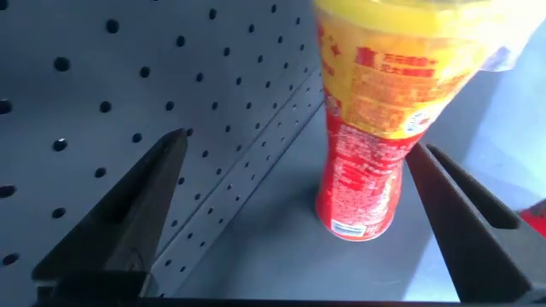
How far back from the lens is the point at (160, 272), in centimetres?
21.6 cm from the camera.

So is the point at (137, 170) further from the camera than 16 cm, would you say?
No.

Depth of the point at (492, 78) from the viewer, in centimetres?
Around 28.9 cm.

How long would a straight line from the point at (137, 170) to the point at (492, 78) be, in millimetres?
349 mm

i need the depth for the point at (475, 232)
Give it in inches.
3.1 in or so.

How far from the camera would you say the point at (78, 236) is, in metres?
It's 0.072 m away.

